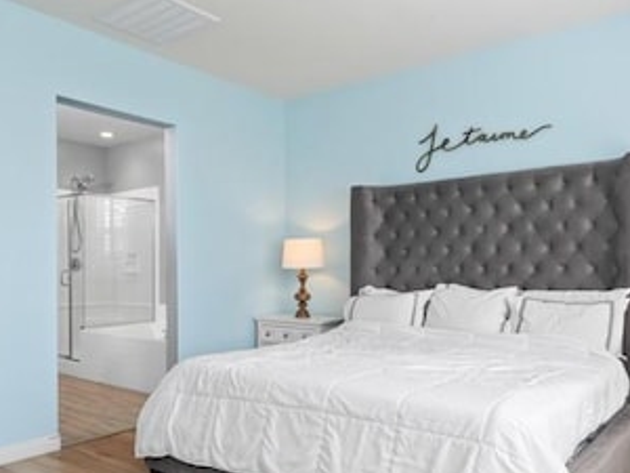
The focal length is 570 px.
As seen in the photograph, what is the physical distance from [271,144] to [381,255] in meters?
1.50

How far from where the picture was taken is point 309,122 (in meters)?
5.22

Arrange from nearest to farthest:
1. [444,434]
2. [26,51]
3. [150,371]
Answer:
[444,434], [26,51], [150,371]

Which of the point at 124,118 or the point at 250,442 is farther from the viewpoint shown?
the point at 124,118

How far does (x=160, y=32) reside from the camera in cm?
375

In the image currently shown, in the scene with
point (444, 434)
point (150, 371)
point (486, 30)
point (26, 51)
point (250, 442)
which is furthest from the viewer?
point (150, 371)

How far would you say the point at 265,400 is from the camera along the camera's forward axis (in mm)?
2405

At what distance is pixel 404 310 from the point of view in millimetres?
3962

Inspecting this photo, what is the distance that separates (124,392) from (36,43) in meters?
2.99

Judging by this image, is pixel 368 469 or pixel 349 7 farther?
pixel 349 7

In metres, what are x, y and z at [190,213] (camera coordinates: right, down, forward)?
(-0.98, -0.17, 4.35)

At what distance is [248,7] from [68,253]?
376 centimetres

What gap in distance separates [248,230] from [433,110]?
1752mm

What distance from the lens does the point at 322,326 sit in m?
4.50

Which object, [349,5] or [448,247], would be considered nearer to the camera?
[349,5]

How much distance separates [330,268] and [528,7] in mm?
2415

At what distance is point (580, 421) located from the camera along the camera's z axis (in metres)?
2.33

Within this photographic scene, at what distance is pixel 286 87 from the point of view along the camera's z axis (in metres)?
5.00

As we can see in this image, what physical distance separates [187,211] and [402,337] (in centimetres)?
188

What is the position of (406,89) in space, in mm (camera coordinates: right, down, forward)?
(688, -1134, 4668)

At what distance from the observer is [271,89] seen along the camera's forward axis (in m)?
5.04

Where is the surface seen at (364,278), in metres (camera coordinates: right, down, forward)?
(0.37, 0.34, 4.54)

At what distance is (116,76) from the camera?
387cm
